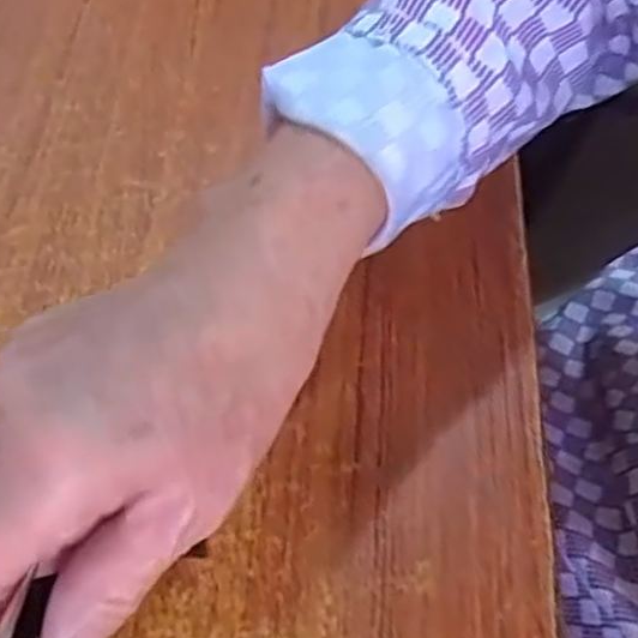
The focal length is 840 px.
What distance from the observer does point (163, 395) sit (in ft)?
0.68

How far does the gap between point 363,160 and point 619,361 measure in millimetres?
214

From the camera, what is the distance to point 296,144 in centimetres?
24.6

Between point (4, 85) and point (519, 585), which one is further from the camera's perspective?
point (4, 85)

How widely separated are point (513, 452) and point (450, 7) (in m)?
0.15

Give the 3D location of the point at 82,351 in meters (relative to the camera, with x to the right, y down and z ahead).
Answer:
(-0.062, 0.008, 0.216)

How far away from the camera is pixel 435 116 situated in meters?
0.26

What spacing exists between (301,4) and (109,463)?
0.32 meters

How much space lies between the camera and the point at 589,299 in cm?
45.3

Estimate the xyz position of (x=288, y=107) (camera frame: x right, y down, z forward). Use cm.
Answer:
(-1.0, -6.6, 25.5)

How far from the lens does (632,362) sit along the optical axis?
40.2cm

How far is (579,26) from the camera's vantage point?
0.939 ft

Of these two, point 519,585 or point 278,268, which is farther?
point 519,585

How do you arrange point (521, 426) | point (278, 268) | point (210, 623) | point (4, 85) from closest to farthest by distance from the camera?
point (278, 268)
point (210, 623)
point (521, 426)
point (4, 85)

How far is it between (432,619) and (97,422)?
135 mm

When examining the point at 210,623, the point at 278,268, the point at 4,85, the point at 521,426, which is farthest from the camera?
the point at 4,85

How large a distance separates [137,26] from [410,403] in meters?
0.26

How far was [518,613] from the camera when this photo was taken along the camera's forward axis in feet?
0.92

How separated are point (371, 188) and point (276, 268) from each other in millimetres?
38

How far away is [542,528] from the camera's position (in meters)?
0.29

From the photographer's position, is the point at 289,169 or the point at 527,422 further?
the point at 527,422

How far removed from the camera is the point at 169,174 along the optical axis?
0.38 m

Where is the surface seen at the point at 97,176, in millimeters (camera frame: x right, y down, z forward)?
(-103, -66, 376)
